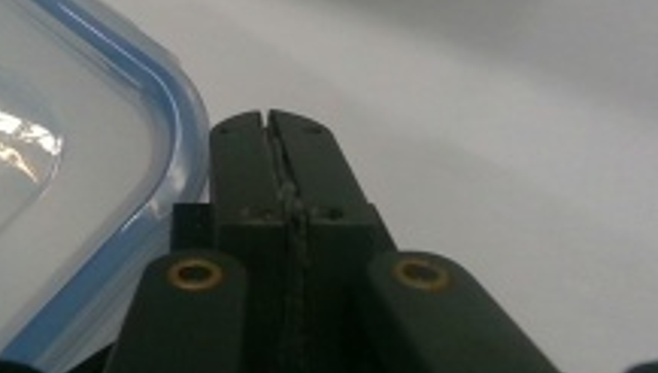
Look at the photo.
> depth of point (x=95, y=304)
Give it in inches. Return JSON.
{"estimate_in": 4.9}
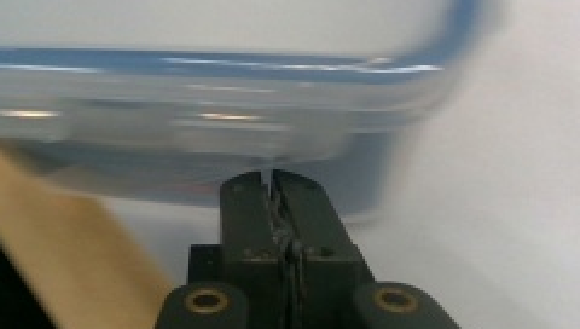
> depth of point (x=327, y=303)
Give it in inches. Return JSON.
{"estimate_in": 3.1}
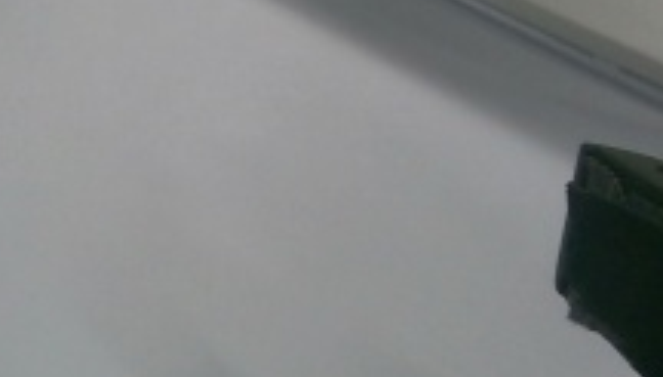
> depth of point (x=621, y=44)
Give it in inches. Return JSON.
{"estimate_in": 9.7}
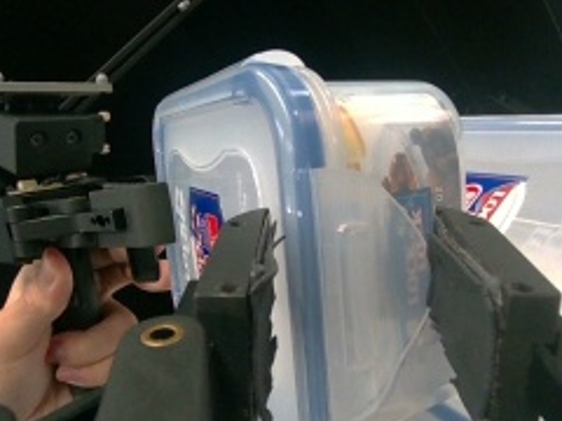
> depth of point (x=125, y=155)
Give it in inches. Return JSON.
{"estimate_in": 45.1}
